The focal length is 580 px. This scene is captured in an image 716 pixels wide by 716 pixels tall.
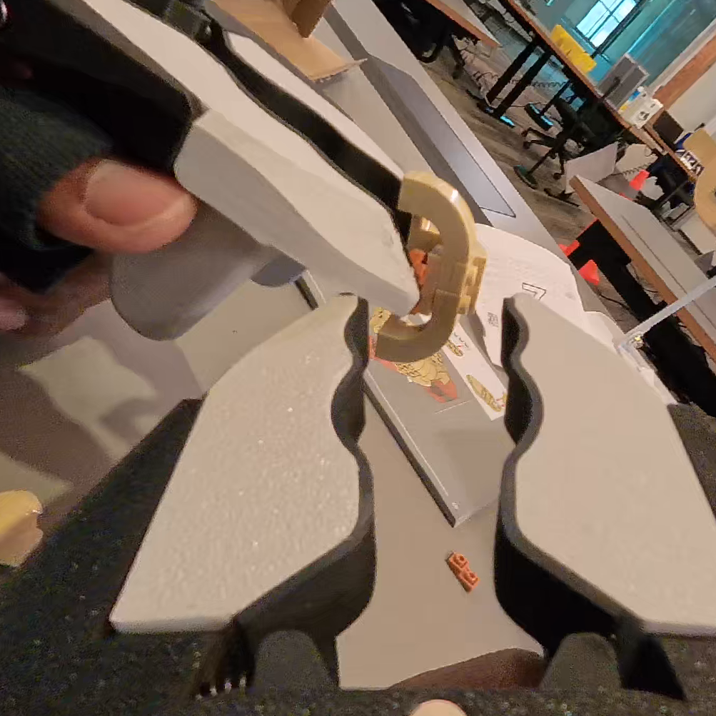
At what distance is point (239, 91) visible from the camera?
130mm

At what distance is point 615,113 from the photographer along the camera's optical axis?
12.436 feet

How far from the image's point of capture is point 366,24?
2.490ft

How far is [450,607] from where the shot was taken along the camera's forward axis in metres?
0.24

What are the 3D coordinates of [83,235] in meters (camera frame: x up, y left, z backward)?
(0.024, 0.052, -0.120)

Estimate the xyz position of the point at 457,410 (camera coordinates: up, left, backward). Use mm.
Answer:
(-31, -61, -333)

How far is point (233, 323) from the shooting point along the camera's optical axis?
0.28 m

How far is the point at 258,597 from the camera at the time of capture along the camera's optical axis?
67 mm

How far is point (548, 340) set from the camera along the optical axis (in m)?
0.10

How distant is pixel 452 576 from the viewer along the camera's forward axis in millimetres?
257

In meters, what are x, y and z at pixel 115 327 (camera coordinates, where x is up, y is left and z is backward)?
(0.012, 0.092, -0.239)

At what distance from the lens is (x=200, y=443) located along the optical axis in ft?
0.29
